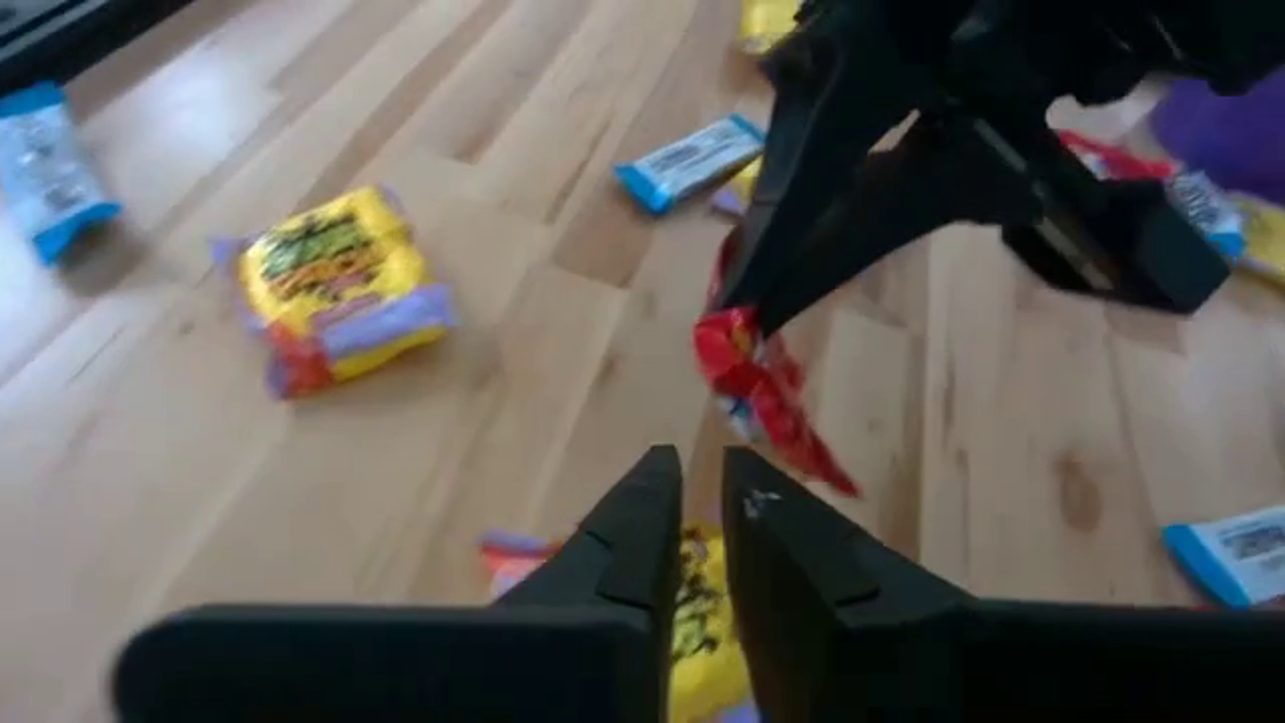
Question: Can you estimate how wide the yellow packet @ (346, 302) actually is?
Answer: About 6.1 cm.

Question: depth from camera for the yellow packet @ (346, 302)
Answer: About 22.8 cm.

